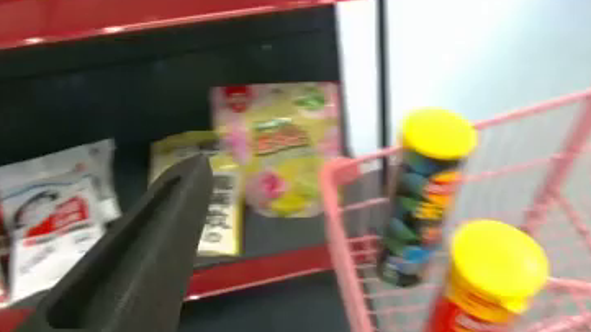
A gripper closing on the yellow lid at (x=439, y=134) needs an opening of about 6.7 cm.
